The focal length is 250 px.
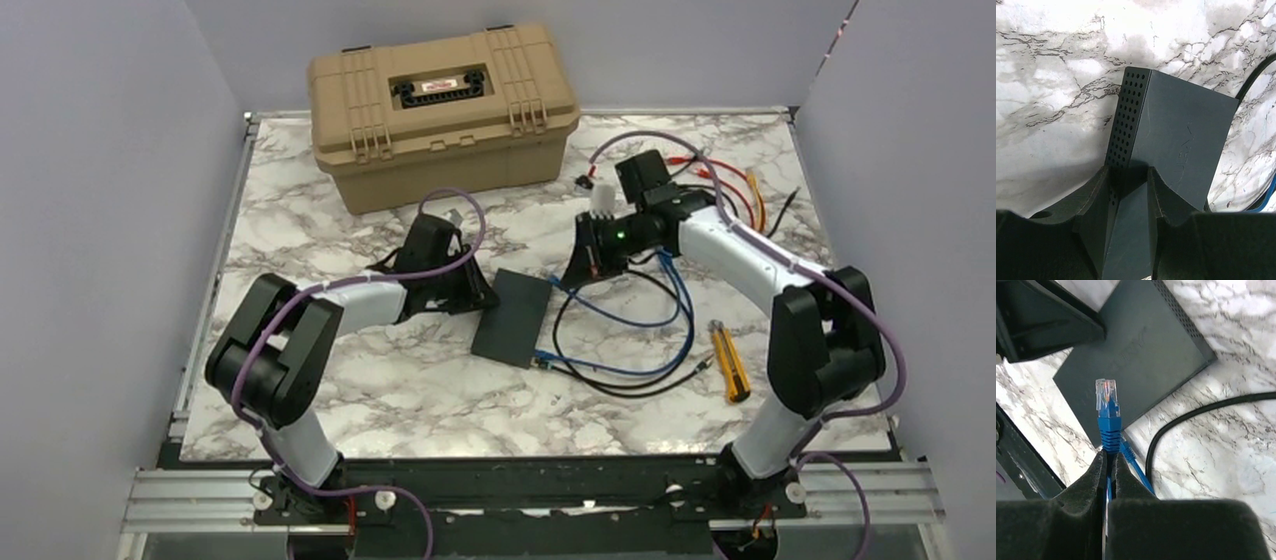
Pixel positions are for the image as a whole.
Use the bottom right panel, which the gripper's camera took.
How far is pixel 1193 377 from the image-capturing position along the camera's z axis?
0.646 ft

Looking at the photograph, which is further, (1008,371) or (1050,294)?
(1008,371)

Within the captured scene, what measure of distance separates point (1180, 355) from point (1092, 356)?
0.309 feet

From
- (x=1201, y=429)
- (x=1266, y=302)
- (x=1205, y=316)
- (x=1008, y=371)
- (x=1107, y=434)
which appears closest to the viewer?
(x=1107, y=434)

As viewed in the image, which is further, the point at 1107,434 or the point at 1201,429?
the point at 1201,429

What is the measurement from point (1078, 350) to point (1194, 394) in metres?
0.123

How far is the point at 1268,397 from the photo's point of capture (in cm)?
18.5

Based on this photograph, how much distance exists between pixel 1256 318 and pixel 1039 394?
0.957 feet

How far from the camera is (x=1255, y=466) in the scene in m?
0.207

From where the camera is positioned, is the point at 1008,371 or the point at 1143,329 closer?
the point at 1143,329

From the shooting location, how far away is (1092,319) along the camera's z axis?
229 millimetres

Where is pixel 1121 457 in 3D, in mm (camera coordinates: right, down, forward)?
(-8, 20, 129)

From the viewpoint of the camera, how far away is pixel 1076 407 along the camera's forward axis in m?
0.277

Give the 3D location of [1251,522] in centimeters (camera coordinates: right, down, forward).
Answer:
(1.5, 1.3, 3.2)

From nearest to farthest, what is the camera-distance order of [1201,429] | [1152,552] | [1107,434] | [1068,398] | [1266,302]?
[1152,552], [1107,434], [1266,302], [1201,429], [1068,398]

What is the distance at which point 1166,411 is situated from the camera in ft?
0.790

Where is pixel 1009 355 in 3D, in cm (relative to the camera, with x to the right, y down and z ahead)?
(-10.3, -5.2, 19.4)

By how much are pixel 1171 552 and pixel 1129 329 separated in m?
0.203

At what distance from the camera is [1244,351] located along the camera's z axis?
7.40 inches

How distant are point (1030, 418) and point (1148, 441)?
227 millimetres

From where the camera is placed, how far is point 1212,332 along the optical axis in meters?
0.197

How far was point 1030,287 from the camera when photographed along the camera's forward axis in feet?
0.574

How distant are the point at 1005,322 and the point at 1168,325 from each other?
12.3 cm
